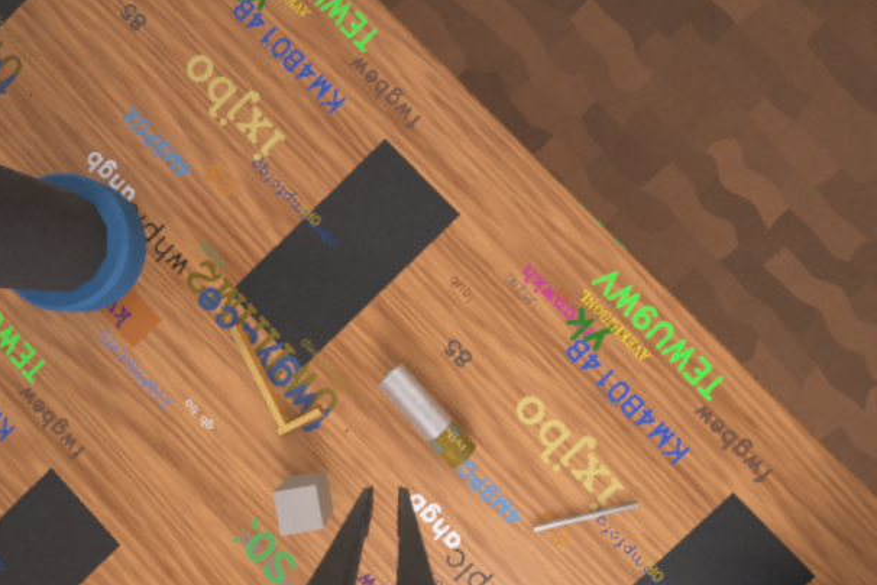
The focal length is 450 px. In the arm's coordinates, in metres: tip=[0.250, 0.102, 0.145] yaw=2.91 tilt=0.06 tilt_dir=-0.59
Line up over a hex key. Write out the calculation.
Hex key: at (268, 390)
Spot straight below the gripper: (409, 418)
Offset right in the picture ≈ -0.092 m
Offset up in the picture ≈ 0.019 m
Picture right, in the arm's axes = (cos(yaw), sin(yaw)) = (cos(2.91), sin(2.91)) = (-0.973, 0.230)
Picture up, in the arm's axes = (-sin(yaw), cos(yaw)) = (-0.230, -0.973)
Move = offset right × picture right + offset up × picture up = -0.092 × (-0.973, 0.230) + 0.019 × (-0.230, -0.973) = (0.085, -0.040) m
Target = tip + move = (0.250, 0.102) + (0.085, -0.040) = (0.335, 0.062) m
Length of the move = √(0.085² + (-0.040)²) = 0.094 m
Lined up already (within 0.02 m)? 0.094 ≥ 0.02, so no
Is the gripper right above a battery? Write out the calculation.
Battery: at (427, 416)
Spot straight below the gripper: (409, 418)
Offset right in the picture ≈ 0.012 m
Offset up in the picture ≈ 0.005 m
Picture right, in the arm's axes = (cos(yaw), sin(yaw)) = (cos(2.91), sin(2.91)) = (-0.973, 0.230)
Picture up, in the arm's axes = (-sin(yaw), cos(yaw)) = (-0.230, -0.973)
Move = offset right × picture right + offset up × picture up = 0.012 × (-0.973, 0.230) + 0.005 × (-0.230, -0.973) = (-0.013, -0.002) m
Target = tip + move = (0.250, 0.102) + (-0.013, -0.002) = (0.237, 0.100) m
Length of the move = √((-0.013)² + (-0.002)²) = 0.013 m
Lined up (within 0.02 m)? 0.013 < 0.02, so yes
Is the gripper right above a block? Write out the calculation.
Block: at (303, 503)
Spot straight below the gripper: (409, 418)
Offset right in the picture ≈ -0.063 m
Offset up in the picture ≈ -0.046 m
Picture right, in the arm's axes = (cos(yaw), sin(yaw)) = (cos(2.91), sin(2.91)) = (-0.973, 0.230)
Picture up, in the arm's axes = (-sin(yaw), cos(yaw)) = (-0.230, -0.973)
Move = offset right × picture right + offset up × picture up = -0.063 × (-0.973, 0.230) + (-0.046) × (-0.230, -0.973) = (0.072, 0.030) m
Target = tip + move = (0.250, 0.102) + (0.072, 0.030) = (0.322, 0.132) m
Length of the move = √(0.072² + 0.030²) = 0.078 m
Lined up (within 0.02 m)? 0.078 ≥ 0.02, so no
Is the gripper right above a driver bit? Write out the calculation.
Driver bit: at (585, 516)
Spot straight below the gripper: (409, 418)
Offset right in the picture ≈ 0.111 m
Offset up in the picture ≈ -0.061 m
Picture right, in the arm's axes = (cos(yaw), sin(yaw)) = (cos(2.91), sin(2.91)) = (-0.973, 0.230)
Picture up, in the arm's axes = (-sin(yaw), cos(yaw)) = (-0.230, -0.973)
Move = offset right × picture right + offset up × picture up = 0.111 × (-0.973, 0.230) + (-0.061) × (-0.230, -0.973) = (-0.094, 0.085) m
Target = tip + move = (0.250, 0.102) + (-0.094, 0.085) = (0.156, 0.187) m
Length of the move = √((-0.094)² + 0.085²) = 0.127 m
Lined up (within 0.02 m)? 0.127 ≥ 0.02, so no
